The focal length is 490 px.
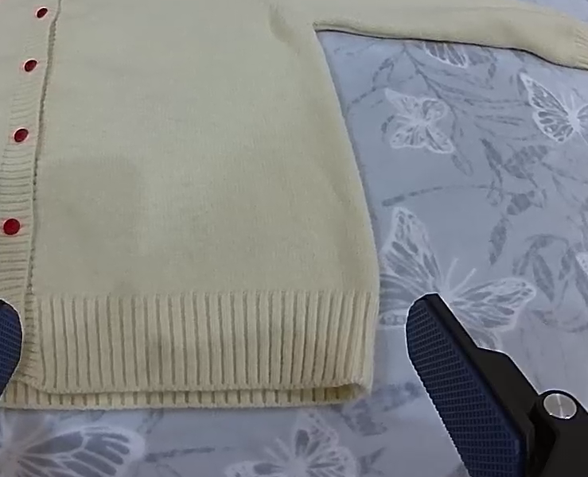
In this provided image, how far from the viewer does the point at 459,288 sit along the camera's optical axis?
0.332 metres

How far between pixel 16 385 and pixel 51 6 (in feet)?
1.241

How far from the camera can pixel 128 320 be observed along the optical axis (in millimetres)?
290

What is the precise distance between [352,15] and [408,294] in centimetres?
28.2

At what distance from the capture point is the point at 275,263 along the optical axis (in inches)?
12.65

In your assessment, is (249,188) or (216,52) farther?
(216,52)

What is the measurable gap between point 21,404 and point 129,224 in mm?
140

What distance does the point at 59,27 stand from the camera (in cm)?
40.9

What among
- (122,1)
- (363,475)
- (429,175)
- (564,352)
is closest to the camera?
(363,475)

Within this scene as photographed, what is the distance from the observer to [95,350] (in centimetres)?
27.9

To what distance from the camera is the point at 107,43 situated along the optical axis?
1.317 ft

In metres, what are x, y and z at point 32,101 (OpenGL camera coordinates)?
(-0.213, 0.110, -0.353)

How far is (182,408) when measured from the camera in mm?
278

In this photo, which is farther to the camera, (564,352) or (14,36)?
(14,36)

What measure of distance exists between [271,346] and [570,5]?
1.910 feet

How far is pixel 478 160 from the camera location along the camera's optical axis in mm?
385

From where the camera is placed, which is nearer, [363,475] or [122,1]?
[363,475]

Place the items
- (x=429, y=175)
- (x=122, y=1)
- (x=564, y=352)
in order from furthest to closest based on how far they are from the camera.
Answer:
(x=122, y=1), (x=429, y=175), (x=564, y=352)

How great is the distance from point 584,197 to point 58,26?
20.38 inches

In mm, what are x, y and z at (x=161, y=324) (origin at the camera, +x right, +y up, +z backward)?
(-79, -54, -292)

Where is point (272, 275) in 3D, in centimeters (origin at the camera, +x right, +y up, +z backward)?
(-1.3, -2.4, -31.8)

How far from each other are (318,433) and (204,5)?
1.283ft

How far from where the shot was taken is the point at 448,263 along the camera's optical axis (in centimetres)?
34.0
